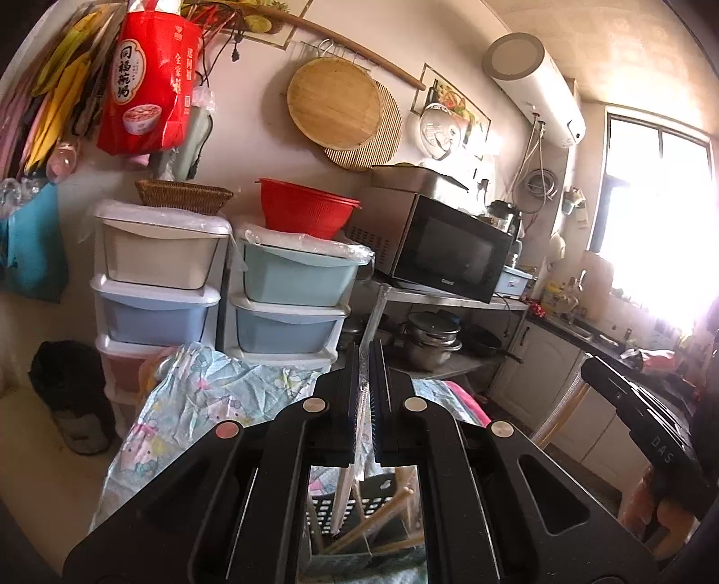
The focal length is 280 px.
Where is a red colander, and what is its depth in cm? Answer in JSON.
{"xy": [306, 211], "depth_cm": 64.4}
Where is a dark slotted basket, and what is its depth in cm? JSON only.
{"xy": [325, 508], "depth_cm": 23.1}
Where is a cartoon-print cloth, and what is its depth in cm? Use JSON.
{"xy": [202, 395], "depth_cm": 43.0}
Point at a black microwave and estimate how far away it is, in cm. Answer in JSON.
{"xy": [445, 252], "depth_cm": 81.0}
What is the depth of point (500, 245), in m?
0.835
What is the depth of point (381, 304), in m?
0.770
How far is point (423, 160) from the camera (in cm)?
113.7
